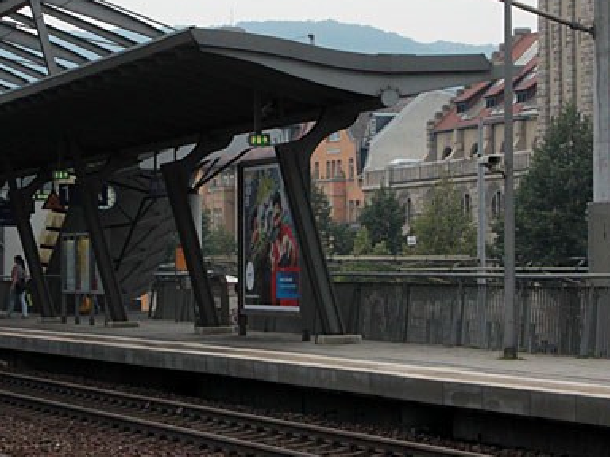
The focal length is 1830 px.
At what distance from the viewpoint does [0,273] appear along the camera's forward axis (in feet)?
170

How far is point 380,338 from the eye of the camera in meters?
27.2

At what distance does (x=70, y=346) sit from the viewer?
92.2 ft

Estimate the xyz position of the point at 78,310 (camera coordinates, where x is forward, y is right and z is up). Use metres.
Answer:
(38.14, -4.72, -1.70)

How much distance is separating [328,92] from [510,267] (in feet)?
11.8

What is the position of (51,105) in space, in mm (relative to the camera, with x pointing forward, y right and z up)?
(28438, -3954, 1919)

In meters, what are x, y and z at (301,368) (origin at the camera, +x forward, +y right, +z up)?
(20.61, -0.05, -1.57)

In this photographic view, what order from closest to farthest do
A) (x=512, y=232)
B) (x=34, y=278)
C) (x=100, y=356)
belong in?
(x=512, y=232) < (x=100, y=356) < (x=34, y=278)

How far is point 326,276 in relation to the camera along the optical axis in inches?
1034

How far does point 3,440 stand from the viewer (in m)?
18.3

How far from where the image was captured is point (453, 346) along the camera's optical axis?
25.1m

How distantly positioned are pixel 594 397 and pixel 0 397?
34.7 ft

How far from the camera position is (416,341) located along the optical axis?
26184 mm

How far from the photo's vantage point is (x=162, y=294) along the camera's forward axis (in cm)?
3803

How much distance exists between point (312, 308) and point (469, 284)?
9.21 feet

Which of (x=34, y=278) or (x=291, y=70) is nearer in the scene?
(x=291, y=70)

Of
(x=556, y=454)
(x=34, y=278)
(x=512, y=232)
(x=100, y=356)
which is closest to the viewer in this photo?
(x=556, y=454)

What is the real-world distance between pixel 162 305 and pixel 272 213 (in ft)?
36.8

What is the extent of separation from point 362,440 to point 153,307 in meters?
21.8

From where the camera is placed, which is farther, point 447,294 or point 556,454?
point 447,294

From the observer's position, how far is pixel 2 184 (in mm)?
41062

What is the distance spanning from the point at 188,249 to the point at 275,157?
177 inches

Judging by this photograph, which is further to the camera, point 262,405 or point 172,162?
point 172,162
